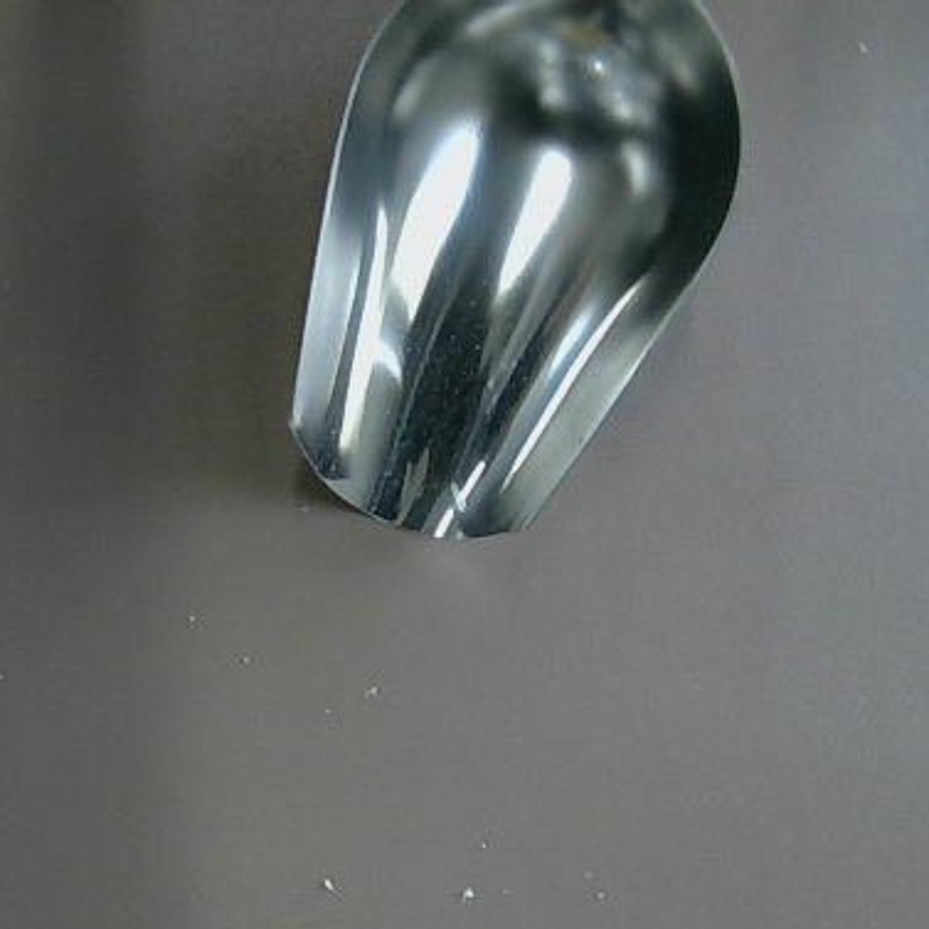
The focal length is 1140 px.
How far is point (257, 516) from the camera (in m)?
0.313
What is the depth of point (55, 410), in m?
0.308
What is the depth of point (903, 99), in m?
0.321
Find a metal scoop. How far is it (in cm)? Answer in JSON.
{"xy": [540, 149], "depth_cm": 29.0}
